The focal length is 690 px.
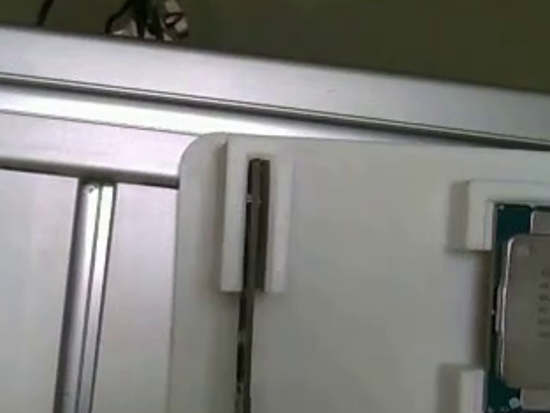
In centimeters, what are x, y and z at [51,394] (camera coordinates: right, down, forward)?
(-5.7, 4.8, 17.0)

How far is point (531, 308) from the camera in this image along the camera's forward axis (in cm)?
17.0

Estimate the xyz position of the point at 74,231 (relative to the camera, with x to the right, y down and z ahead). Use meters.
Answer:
(-0.052, 0.006, 0.175)

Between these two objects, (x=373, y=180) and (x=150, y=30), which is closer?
(x=373, y=180)

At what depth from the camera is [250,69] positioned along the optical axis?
0.185 metres

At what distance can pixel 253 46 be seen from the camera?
1071 millimetres

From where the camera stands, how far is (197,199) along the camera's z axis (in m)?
0.173

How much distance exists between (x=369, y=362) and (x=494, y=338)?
3.0cm

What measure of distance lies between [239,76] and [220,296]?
0.190 feet

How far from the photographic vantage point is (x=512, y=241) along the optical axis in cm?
17.1

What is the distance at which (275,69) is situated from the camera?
7.33 inches

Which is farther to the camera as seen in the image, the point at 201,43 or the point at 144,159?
the point at 201,43

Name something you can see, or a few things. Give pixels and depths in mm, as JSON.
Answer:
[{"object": "thin dark ram", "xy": [243, 368], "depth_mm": 164}]

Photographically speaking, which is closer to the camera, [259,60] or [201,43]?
[259,60]

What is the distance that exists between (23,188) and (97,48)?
0.135ft

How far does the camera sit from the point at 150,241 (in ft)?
0.582

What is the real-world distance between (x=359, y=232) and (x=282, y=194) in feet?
0.104

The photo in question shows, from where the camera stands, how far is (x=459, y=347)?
179 millimetres
